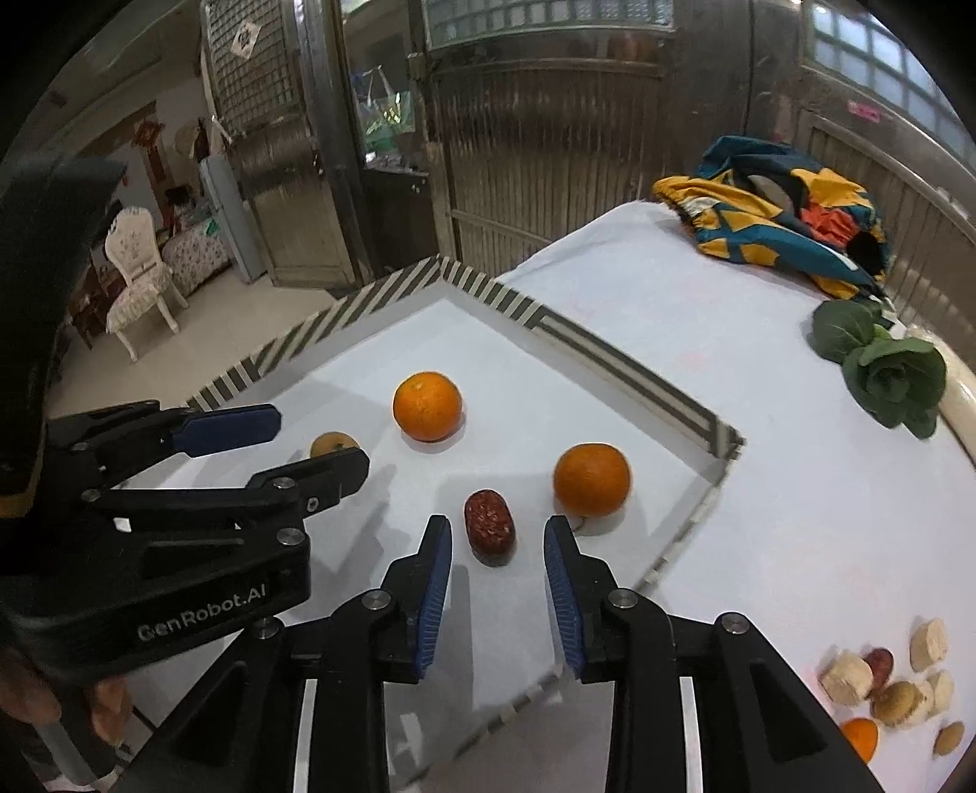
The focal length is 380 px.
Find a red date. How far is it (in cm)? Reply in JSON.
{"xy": [489, 526], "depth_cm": 14.3}
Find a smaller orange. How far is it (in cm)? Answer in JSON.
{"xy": [591, 480], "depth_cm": 13.7}
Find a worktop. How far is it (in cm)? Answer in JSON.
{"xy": [792, 488], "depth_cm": 15.5}
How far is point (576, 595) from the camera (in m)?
0.081
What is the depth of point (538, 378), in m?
0.210
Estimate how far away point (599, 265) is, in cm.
29.6
